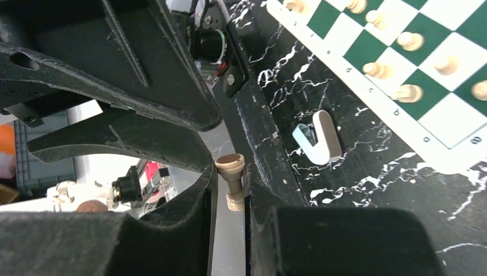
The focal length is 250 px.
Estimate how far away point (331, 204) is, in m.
0.33
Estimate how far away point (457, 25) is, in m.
0.21
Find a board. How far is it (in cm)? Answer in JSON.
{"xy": [439, 123], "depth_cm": 22.9}
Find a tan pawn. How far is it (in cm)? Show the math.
Position in the image: (230, 163)
Edges: (230, 154), (230, 209)
Size in the image = 209 - 154 = 55 px
True size ≈ 3.3 cm
Distance from the camera = focal length × true size / size in the image = 250 × 3.3 / 55 = 15.0 cm
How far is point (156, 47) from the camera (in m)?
0.12
